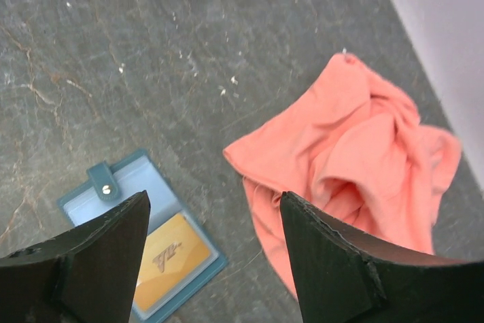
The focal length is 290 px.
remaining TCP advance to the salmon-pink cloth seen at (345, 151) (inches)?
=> That'd be 5.4 inches.
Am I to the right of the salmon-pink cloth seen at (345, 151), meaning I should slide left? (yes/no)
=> No.
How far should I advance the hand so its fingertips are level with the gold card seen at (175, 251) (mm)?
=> Around 38 millimetres forward.
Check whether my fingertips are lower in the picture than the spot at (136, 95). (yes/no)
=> Yes.
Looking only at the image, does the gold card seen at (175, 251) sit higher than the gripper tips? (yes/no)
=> No.
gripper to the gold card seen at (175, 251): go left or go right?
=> My answer: left.
